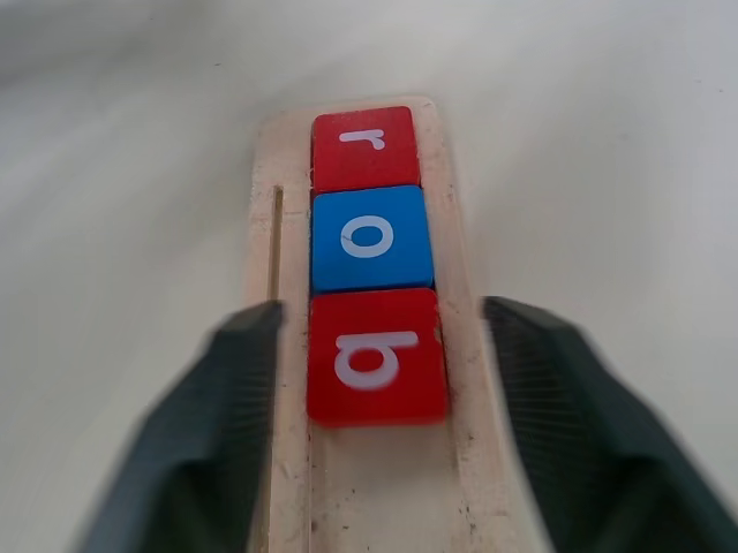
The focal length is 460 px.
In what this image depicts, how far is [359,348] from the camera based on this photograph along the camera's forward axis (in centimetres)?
10.2

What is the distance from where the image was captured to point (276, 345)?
8.7 cm

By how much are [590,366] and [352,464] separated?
5.7 centimetres

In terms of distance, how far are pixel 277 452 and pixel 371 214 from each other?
63 mm

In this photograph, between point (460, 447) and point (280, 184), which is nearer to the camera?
point (460, 447)

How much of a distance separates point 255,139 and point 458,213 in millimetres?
74

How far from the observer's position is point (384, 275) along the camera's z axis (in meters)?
0.111

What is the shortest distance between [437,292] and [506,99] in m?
0.081

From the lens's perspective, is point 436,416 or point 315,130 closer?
point 436,416

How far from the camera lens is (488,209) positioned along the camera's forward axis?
13.4cm

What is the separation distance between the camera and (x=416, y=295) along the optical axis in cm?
10.7

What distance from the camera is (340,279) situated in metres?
0.112

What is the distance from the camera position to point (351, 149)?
13.4cm

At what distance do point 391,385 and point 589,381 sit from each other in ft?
0.138

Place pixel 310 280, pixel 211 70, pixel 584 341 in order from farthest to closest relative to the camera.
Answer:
pixel 211 70
pixel 310 280
pixel 584 341

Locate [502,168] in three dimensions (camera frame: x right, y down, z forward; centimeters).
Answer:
(4.3, -3.3, 14.1)

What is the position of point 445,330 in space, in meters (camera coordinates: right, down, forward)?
(0.020, 0.013, 0.112)

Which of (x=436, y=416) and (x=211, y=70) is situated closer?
(x=436, y=416)

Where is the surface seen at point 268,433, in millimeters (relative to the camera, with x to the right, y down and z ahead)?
(-17, 28, 81)

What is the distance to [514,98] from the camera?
0.507 ft

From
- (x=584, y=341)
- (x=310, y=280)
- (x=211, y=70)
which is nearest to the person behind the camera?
(x=584, y=341)

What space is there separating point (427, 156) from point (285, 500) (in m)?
0.101

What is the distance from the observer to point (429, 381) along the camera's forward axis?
0.318ft
